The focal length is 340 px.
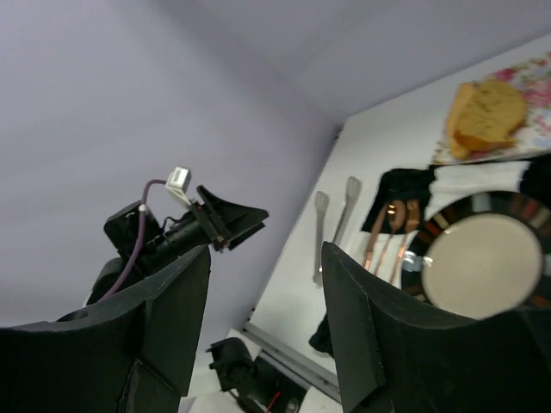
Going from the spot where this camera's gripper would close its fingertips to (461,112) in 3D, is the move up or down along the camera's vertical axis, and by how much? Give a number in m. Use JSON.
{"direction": "up", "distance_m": 0.178}

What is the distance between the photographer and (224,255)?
0.945 meters

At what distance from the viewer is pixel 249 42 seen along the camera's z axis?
1.012 m

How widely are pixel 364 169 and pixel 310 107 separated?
36.1 cm

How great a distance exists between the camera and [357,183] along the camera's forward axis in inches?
32.65

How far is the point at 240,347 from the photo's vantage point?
0.638m

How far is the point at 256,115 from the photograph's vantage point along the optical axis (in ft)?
3.316

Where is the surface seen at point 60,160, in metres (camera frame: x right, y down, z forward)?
(-0.494, -0.111, 0.768)

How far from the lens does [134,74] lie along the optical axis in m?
0.855

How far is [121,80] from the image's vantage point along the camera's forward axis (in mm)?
840

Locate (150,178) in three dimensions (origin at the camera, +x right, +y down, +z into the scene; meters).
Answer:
(-0.327, -0.078, 0.873)

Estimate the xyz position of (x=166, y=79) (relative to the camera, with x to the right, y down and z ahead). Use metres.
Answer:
(-0.292, -0.341, 0.892)

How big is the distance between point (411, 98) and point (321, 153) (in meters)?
0.336

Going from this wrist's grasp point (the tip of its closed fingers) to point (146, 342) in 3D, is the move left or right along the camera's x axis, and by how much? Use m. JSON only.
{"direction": "left", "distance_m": 0.024}

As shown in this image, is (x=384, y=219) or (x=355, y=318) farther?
(x=384, y=219)

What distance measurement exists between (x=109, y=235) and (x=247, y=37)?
75.5cm

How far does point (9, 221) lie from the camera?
2.352ft

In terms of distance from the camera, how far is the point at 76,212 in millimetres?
779

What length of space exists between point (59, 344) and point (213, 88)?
0.986 meters

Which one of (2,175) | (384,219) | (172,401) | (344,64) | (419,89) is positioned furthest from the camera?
(344,64)

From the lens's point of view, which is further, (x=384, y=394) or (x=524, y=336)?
(x=384, y=394)

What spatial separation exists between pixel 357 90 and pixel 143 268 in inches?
30.75

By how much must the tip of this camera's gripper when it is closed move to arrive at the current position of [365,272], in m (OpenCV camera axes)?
(0.033, 0.001, -0.042)

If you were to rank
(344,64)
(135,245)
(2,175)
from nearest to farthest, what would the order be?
(135,245) < (2,175) < (344,64)

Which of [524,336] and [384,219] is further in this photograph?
[384,219]

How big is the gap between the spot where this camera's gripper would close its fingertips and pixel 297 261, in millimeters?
720

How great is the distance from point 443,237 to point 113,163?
2.420ft
